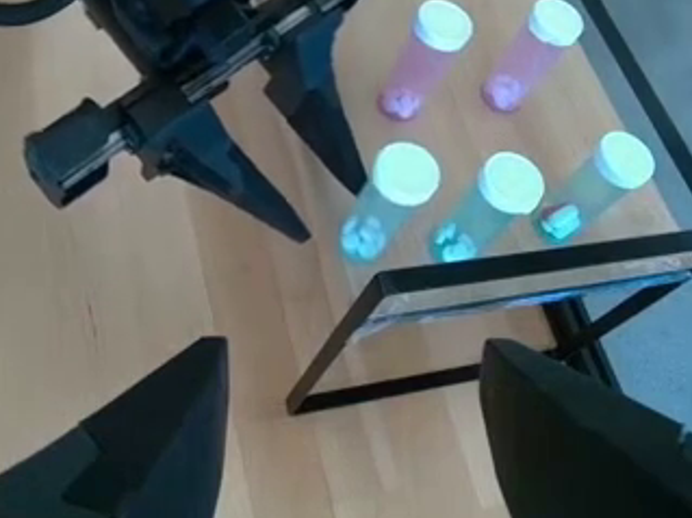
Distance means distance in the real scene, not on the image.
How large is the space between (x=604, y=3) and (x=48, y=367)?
85.59 inches

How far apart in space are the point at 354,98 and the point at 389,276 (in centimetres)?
12.7

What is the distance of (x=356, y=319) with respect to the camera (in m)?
0.316

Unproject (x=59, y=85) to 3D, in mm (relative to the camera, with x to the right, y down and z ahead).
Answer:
(-211, -127, 497)

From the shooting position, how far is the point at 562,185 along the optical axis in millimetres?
379

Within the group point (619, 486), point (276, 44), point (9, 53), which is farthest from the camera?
point (9, 53)

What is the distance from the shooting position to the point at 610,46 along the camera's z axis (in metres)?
2.089

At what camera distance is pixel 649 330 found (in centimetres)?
165.2

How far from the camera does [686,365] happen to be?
1.638 metres

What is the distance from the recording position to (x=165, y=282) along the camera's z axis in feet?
1.487

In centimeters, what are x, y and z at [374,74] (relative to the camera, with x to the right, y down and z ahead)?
(1.4, -10.1, 38.8)

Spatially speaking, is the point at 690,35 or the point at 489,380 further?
the point at 690,35

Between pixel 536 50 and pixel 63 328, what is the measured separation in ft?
1.028

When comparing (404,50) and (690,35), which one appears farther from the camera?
(690,35)

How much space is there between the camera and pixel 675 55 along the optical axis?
2154 mm

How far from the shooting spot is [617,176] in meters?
0.322

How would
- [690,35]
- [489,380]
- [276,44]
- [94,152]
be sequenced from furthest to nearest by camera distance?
[690,35]
[276,44]
[94,152]
[489,380]

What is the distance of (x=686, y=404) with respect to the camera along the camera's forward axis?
159.0 cm

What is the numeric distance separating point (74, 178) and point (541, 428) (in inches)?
9.39

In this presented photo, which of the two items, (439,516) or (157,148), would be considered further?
(439,516)

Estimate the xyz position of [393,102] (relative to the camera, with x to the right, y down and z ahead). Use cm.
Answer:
(2.4, -8.2, 37.1)

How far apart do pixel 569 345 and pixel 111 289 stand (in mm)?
314

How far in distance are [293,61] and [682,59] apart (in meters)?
2.164
